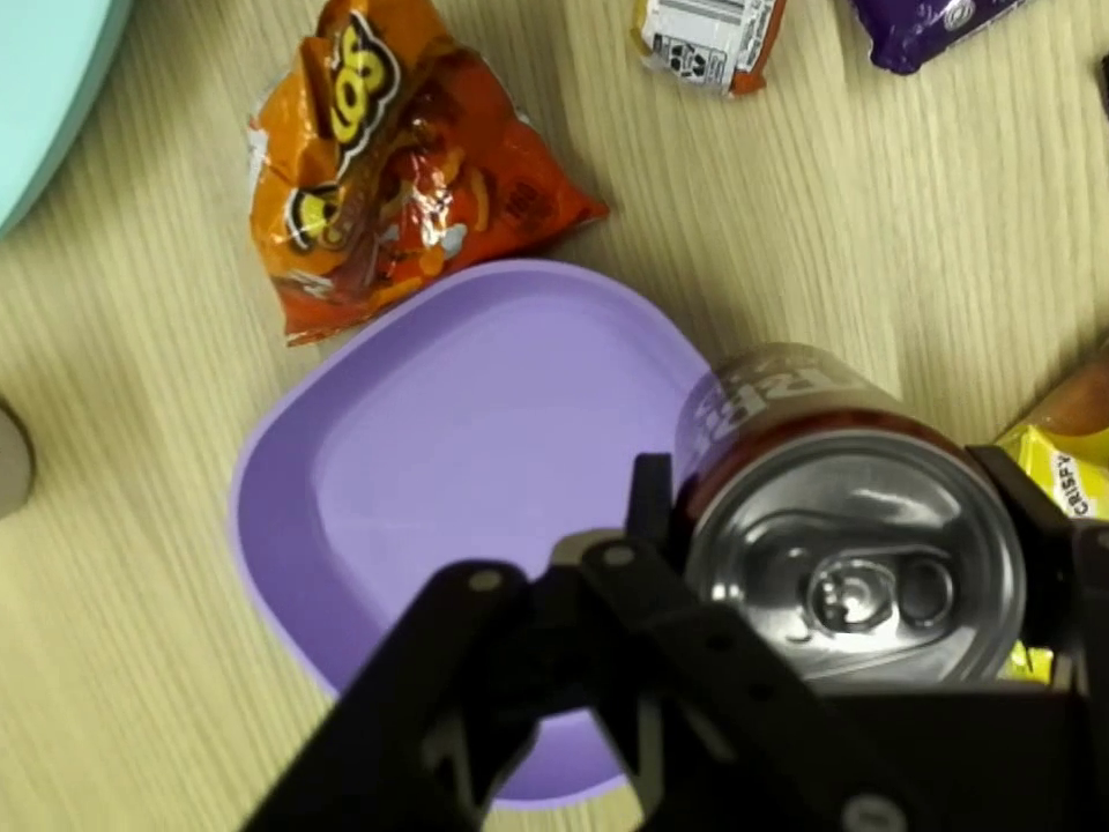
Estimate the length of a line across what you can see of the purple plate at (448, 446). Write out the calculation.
Real span ≈ 17.4 cm
Opposite edges: (244, 576), (667, 319)
Apparent span = √((667 − 244)² + (576 − 319)²) = 495 px
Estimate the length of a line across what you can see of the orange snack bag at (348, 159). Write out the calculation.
Real span ≈ 8.0 cm
Opposite edges: (252, 202), (505, 91)
Apparent span = √((505 − 252)² + (202 − 91)²) = 276 px
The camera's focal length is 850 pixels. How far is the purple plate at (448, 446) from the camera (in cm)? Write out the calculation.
Distance = focal length × real span ÷ apparent span = 850 × 17.4 ÷ 495 = 29.9 cm
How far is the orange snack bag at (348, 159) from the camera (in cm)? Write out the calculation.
Distance = focal length × real span ÷ apparent span = 850 × 8.0 ÷ 276 = 24.6 cm
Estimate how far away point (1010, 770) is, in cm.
8.5
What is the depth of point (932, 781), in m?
0.08
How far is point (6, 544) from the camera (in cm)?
33.6
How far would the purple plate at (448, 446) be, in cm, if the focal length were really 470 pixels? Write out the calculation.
Distance = focal length × real span ÷ apparent span = 470 × 17.4 ÷ 495 = 16.5 cm
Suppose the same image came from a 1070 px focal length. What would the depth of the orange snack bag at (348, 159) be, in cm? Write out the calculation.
Distance = focal length × real span ÷ apparent span = 1070 × 8.0 ÷ 276 = 31.0 cm
